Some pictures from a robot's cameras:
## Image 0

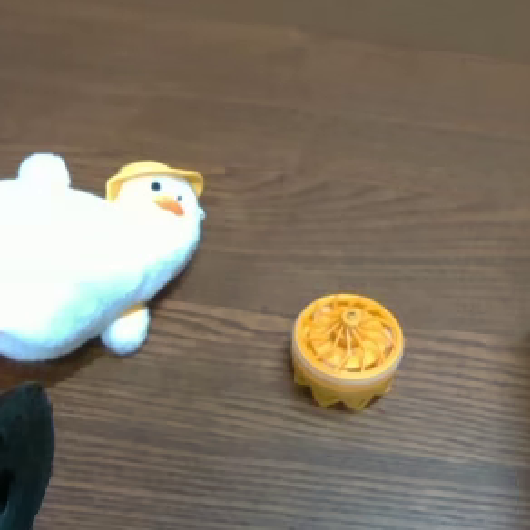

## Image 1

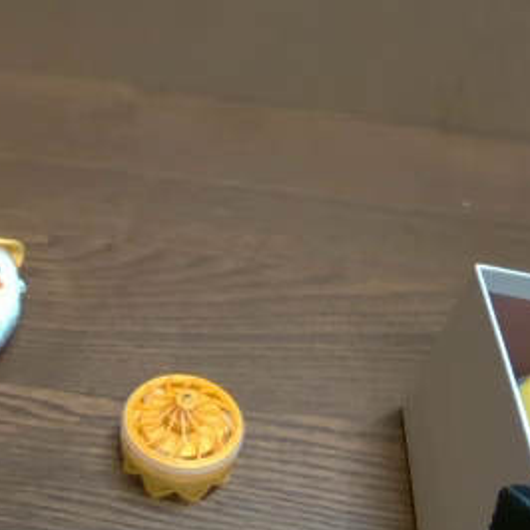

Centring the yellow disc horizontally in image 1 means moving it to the right.
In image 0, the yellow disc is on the right.
